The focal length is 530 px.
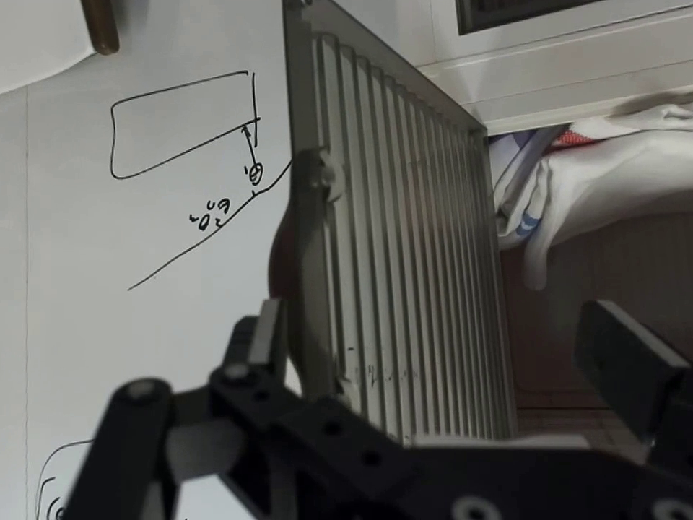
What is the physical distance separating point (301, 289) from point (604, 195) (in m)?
0.310

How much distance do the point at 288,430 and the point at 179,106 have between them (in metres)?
0.737

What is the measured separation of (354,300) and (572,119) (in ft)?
0.678

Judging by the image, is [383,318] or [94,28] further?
[94,28]

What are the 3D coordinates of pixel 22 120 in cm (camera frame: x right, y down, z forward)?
(-54.0, -23.2, 86.5)

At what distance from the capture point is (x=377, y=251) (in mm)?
224

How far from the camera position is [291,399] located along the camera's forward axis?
0.343 ft

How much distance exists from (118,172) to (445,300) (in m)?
0.656

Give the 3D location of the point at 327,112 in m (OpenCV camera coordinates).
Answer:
(-0.007, -0.055, 0.197)

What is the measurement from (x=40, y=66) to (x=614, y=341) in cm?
88.9

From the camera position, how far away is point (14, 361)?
0.848 meters

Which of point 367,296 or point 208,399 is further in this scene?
point 367,296

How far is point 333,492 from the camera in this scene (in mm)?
84

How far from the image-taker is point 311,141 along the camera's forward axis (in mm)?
188

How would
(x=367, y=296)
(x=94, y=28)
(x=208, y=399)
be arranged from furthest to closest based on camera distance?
(x=94, y=28) → (x=367, y=296) → (x=208, y=399)

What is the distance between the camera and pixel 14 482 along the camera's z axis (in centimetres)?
83.5

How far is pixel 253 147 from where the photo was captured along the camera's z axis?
2.298 ft

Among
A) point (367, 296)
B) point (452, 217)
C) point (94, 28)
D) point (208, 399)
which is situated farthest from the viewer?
point (94, 28)

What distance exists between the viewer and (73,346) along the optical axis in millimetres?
803

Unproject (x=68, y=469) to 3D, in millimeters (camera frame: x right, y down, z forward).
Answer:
(-426, 321, 796)

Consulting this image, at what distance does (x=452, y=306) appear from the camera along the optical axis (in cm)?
29.1

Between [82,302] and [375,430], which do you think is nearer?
[375,430]

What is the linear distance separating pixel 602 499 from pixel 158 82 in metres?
0.803
